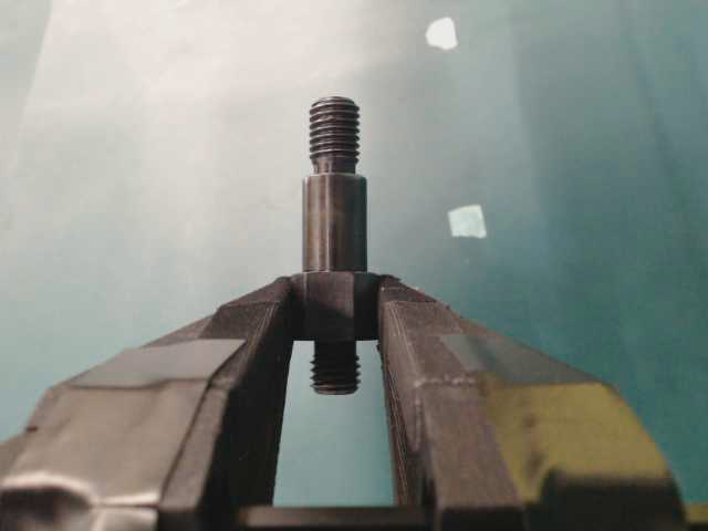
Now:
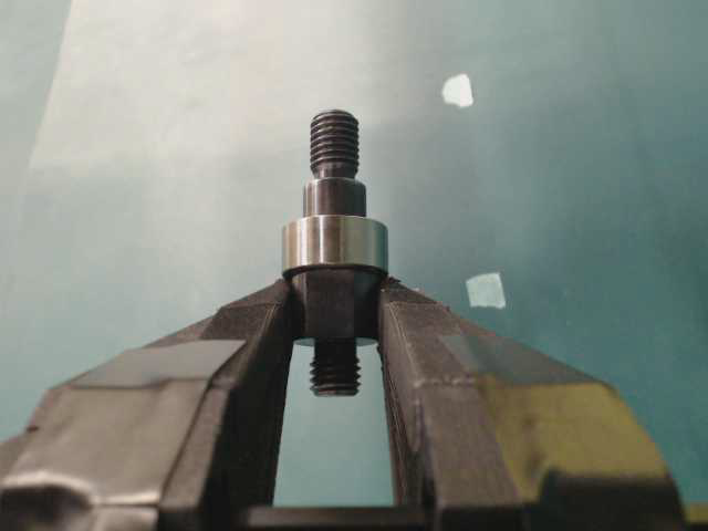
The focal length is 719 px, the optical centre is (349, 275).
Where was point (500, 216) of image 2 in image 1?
[482, 153]
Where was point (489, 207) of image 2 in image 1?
[471, 145]
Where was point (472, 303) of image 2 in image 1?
[454, 233]
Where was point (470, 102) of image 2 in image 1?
[454, 44]
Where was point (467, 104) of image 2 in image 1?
[450, 46]
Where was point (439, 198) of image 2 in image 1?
[423, 137]
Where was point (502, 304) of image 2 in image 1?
[483, 234]
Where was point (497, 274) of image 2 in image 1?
[478, 206]
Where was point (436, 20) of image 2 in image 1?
out of view
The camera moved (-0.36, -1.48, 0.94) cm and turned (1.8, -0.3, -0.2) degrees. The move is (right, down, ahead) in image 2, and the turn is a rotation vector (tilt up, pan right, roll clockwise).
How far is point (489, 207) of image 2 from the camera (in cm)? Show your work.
Same point in image 1: (471, 145)
Lens distortion: small
With the camera's turn undone = (471, 145) rotated by (-1.8, 0.3, 0.2) degrees = (475, 169)
Parallax in y = 169 - 207 = -38 px
Pixels from centre = 169 - 275 = -106 px
Depth = (focal length * move down - pixels from centre * move ahead) / parallax = (719 * (-1.48) - (-106) * 0.94) / (-38) = (-1064.12 - (-99.64)) / (-38) = -964.48 / (-38) = 25.4 cm
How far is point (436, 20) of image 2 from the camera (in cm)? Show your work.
Same point in image 1: out of view, so can't triangulate
Depth ~ 30.4 cm
